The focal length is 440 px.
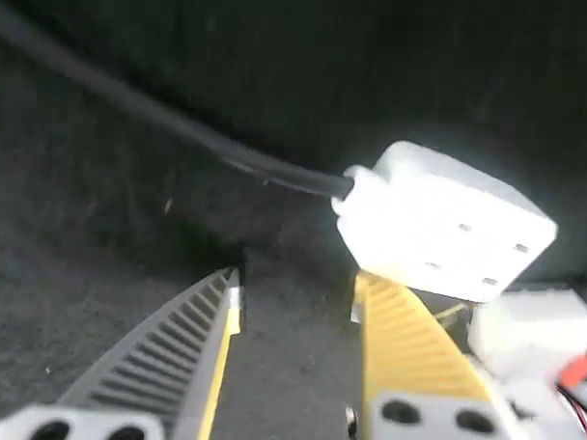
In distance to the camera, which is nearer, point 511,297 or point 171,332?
point 171,332

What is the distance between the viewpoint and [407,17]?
0.092 m

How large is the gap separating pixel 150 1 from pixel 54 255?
0.219 ft

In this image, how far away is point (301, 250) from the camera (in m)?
0.129

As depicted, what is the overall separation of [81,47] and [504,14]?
0.089 meters

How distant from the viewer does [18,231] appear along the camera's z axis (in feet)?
0.339

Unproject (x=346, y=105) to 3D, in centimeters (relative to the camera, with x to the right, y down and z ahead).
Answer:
(1.2, -2.7, 10.2)

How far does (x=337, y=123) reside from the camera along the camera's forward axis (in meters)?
0.104

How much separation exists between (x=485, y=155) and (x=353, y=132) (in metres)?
0.041

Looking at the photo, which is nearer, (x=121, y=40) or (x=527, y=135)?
(x=121, y=40)

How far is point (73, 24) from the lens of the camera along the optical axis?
0.079 meters

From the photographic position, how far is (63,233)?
107mm

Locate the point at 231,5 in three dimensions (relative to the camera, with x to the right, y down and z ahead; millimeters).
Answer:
(-12, -41, 83)

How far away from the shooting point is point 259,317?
0.144m

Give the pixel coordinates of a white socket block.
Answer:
(444,225)

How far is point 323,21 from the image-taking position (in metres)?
0.089

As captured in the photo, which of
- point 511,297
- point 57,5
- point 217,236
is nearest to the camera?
point 57,5
